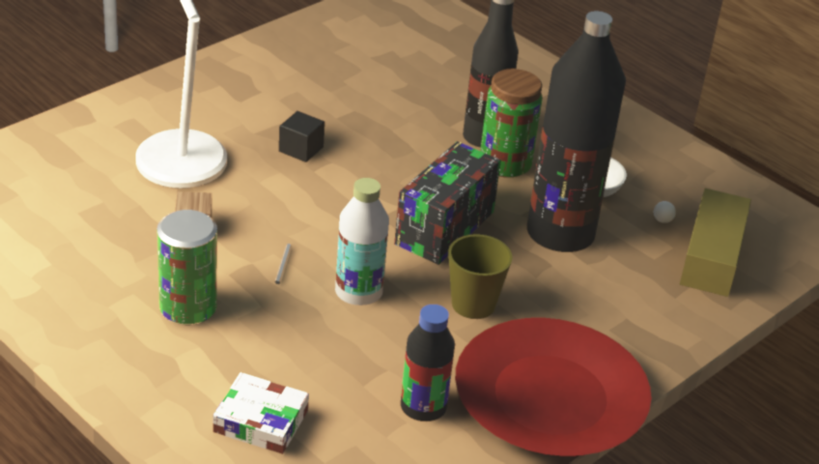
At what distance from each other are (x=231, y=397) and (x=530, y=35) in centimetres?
225.8

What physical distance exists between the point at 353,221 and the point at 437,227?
0.142 m

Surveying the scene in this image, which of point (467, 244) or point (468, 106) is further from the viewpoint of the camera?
point (468, 106)

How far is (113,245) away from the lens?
1.864 m

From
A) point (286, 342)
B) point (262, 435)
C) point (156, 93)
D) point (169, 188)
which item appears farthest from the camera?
point (156, 93)

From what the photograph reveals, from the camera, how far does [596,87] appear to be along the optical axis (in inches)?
69.99

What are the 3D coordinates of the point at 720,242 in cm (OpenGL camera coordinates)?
(38.1, -1.2, -188.4)

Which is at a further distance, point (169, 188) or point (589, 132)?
point (169, 188)

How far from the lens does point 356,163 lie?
6.677 feet

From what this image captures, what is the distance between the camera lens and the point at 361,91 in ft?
7.126

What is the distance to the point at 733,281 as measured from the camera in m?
1.904

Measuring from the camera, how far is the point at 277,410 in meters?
1.631

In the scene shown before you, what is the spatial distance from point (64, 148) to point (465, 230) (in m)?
0.540

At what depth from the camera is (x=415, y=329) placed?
5.331 feet

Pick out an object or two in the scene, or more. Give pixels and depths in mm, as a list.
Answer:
- jar [512,120]: 1974 mm
- cup [477,274]: 1755 mm

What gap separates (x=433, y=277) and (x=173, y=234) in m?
0.338

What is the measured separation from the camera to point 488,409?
1679mm

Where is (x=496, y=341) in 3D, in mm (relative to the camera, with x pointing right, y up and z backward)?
(100, -125, -1761)
